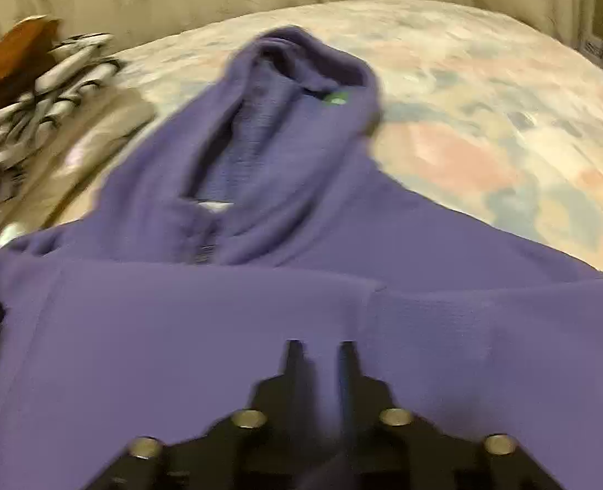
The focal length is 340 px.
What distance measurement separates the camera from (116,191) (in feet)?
0.792

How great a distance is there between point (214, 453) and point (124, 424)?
93 mm

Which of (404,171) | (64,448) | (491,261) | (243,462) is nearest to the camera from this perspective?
(243,462)

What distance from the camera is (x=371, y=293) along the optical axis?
0.505 ft

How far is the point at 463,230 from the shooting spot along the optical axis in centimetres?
19.7

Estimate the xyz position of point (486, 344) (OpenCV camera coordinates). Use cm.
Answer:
(8.3, 4.3, 13.0)

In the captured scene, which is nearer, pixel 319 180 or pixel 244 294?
pixel 244 294

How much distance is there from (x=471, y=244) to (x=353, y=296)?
0.092 meters

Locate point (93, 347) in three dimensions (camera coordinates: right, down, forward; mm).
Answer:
(-113, 54, 152)

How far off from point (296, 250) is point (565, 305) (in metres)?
0.162

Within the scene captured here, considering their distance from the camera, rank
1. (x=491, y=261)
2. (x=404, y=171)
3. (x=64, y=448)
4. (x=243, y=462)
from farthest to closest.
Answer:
(x=404, y=171), (x=491, y=261), (x=64, y=448), (x=243, y=462)

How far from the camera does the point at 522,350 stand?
0.414 feet

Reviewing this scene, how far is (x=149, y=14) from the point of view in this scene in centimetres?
102.0

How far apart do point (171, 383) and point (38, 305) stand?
127mm

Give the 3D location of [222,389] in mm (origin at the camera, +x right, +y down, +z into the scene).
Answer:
(-34, 60, 131)

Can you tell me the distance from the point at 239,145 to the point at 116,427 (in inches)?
8.55

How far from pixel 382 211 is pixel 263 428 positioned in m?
0.167

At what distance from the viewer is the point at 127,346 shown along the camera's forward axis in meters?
0.150

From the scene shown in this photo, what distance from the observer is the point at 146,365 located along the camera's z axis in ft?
0.470

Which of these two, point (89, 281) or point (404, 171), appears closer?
point (89, 281)

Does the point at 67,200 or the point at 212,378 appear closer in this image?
the point at 212,378

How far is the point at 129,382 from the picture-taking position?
0.454ft

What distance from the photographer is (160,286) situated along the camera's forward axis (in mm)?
170
